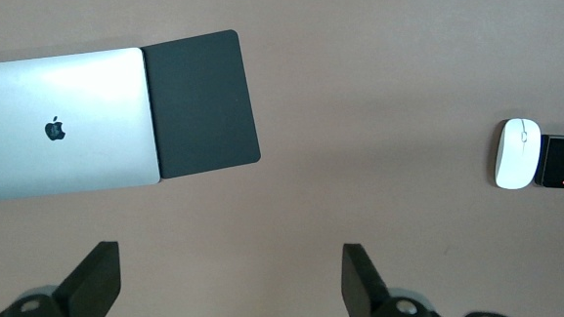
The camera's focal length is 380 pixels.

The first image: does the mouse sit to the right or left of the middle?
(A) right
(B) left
A
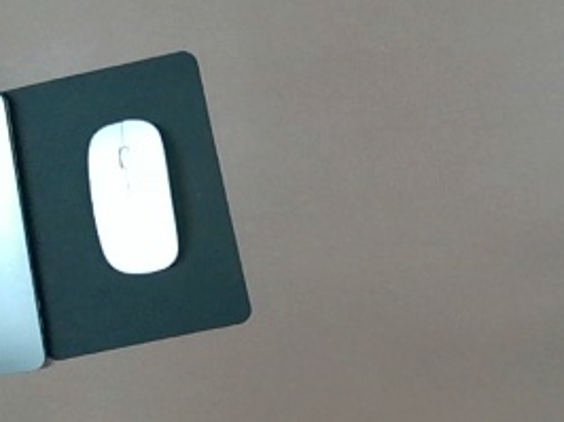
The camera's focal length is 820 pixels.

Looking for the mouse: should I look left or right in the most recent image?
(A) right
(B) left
B
